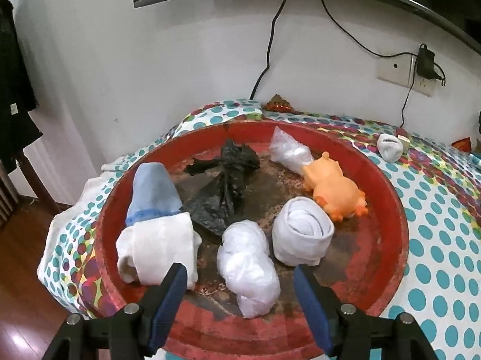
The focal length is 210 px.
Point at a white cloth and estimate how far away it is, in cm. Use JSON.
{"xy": [303, 230], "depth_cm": 15.4}
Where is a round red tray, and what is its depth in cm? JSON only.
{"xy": [363, 264], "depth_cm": 17.0}
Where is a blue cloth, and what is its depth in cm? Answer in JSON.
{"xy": [155, 197], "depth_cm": 20.7}
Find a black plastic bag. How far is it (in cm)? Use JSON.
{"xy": [211, 208], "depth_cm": 20.7}
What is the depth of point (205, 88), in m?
0.454
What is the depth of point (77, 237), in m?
0.345
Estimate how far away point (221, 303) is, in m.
0.159
